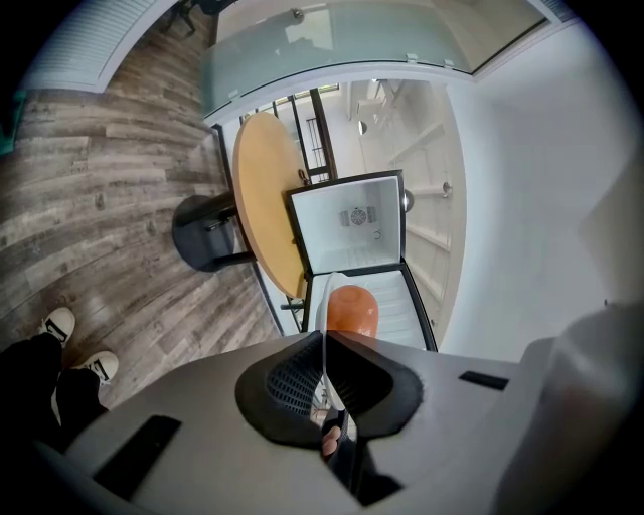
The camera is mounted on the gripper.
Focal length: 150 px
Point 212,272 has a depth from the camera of 0.976 meters.
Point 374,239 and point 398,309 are 0.446 meters apart.
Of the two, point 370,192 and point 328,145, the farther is point 328,145.
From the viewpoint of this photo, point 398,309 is 0.506 meters away.
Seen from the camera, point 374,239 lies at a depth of 0.845 meters.
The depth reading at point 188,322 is 0.708 meters.
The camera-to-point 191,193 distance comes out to 0.825 meters.
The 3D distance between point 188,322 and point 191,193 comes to 0.861 meters.
